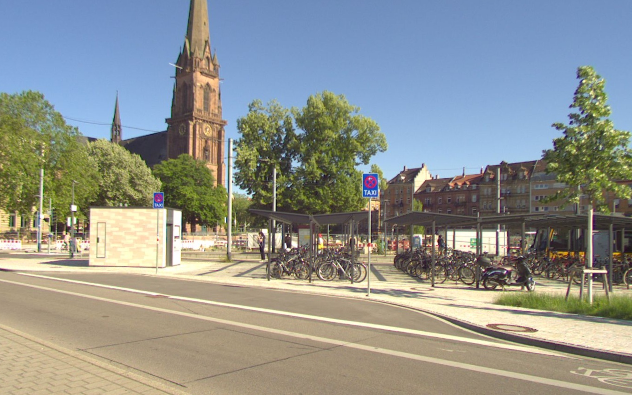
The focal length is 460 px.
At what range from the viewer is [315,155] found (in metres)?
64.6

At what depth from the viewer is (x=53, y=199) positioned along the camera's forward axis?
60.4m

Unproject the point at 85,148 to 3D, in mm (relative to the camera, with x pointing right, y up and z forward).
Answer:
(-36326, 7495, 70916)

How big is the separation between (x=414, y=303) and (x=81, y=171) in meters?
72.9

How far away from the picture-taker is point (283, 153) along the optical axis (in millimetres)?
66178

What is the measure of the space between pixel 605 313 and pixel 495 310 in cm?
229

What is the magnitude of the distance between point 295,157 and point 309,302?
55527 millimetres

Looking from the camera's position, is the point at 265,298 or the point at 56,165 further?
the point at 56,165

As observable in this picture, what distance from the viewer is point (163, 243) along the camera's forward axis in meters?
21.6

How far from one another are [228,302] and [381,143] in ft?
174

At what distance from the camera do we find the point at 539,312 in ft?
34.2

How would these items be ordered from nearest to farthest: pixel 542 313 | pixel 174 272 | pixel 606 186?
pixel 542 313, pixel 606 186, pixel 174 272

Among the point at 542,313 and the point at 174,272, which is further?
the point at 174,272

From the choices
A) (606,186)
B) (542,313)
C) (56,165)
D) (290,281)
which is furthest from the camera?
(56,165)

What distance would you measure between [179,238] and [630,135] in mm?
19513

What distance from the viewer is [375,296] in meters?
12.8

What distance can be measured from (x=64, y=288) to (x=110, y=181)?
6293cm

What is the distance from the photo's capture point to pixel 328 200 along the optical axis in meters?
57.5

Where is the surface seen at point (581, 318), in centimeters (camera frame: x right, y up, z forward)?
(542, -242, 988)

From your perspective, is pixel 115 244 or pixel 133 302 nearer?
pixel 133 302

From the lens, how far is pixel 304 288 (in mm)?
14495

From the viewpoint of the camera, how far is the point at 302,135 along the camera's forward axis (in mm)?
65705

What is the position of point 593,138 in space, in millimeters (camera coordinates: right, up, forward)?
(6906, 1427, 12344)
